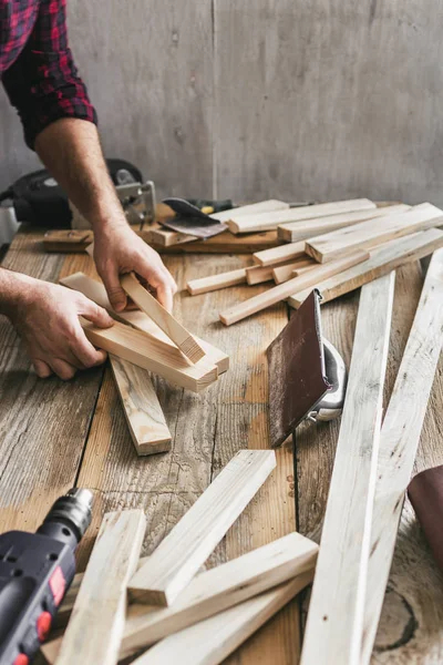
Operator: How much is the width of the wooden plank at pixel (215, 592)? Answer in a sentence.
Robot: For the wooden plank at pixel (215, 592), the width is 39 mm.
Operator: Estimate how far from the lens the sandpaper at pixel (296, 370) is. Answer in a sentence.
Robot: By my estimate, the sandpaper at pixel (296, 370) is 1142 mm from the camera.
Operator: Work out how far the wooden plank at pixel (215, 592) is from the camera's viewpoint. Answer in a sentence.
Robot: Seen from the camera, the wooden plank at pixel (215, 592) lies at a depth of 938 mm.
